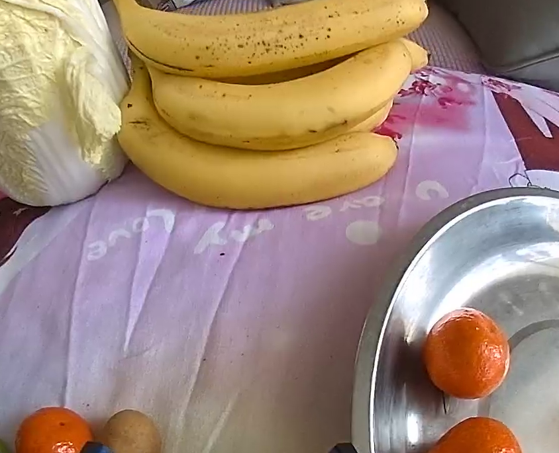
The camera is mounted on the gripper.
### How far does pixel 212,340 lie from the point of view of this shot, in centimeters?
18.2 cm

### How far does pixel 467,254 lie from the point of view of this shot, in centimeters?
18.7 cm

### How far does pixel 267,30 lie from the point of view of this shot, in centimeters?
20.5 cm

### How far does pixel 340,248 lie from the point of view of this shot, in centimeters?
21.1 cm

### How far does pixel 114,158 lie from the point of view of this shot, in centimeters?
25.4 cm

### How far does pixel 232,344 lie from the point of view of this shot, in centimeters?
17.9 cm

